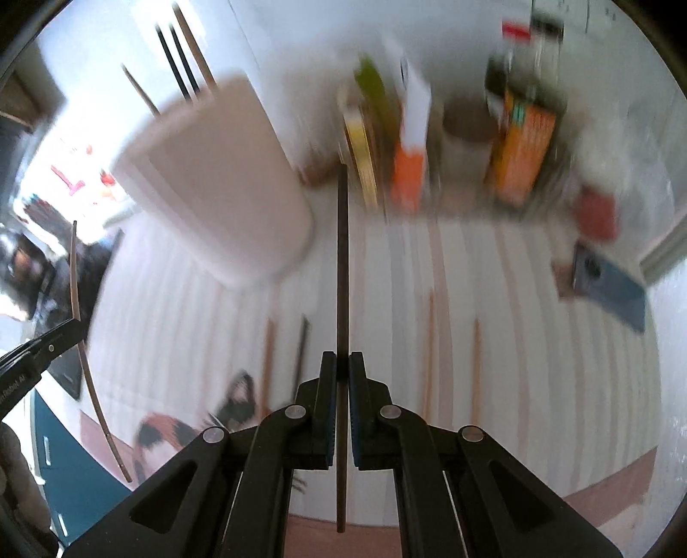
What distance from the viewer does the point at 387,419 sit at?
0.236 ft

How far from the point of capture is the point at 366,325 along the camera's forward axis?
9.41 inches

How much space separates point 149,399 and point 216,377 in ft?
0.41

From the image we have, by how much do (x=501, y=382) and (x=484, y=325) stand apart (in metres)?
0.05

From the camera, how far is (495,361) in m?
0.20

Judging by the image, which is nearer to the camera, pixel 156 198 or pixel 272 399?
pixel 156 198

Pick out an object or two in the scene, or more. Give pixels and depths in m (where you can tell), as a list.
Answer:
- dark phone (610, 288)
- white holder (215, 185): 0.172 m
- dark brown chopstick (342, 258)

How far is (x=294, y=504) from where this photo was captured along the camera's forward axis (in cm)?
17.6

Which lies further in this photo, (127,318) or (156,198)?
(127,318)

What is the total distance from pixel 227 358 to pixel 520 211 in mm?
372

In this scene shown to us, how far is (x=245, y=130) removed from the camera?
0.17m

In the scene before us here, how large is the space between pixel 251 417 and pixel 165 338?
16.7cm

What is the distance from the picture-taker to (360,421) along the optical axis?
7.2 cm

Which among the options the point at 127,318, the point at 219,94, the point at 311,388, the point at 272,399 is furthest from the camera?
the point at 127,318

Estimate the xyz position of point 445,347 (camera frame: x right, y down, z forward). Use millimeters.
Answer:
(89, 48, 212)

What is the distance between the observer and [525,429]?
16.2 cm

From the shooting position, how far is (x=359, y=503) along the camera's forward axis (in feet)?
0.55

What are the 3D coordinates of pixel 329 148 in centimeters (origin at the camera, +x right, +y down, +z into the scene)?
(-1.5, -19.0, 31.4)
